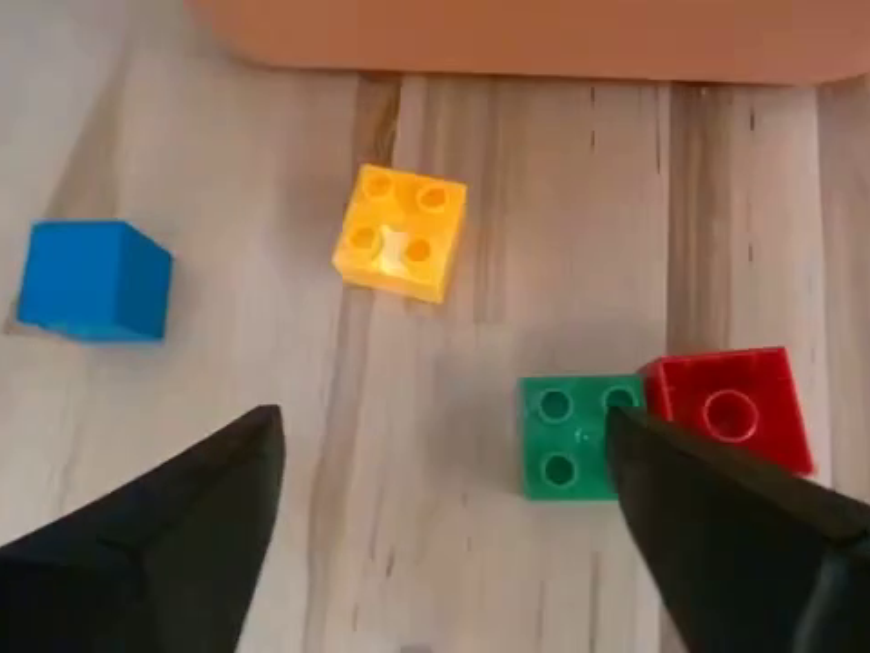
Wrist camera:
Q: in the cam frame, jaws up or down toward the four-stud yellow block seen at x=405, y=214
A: up
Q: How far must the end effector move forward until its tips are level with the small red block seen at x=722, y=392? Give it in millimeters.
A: ~36 millimeters
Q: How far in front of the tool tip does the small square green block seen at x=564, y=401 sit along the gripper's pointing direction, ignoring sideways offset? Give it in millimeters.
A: ~42 millimeters
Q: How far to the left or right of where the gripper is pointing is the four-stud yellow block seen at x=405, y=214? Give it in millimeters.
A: 9 millimeters to the left
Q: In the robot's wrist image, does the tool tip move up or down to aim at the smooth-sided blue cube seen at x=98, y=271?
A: up
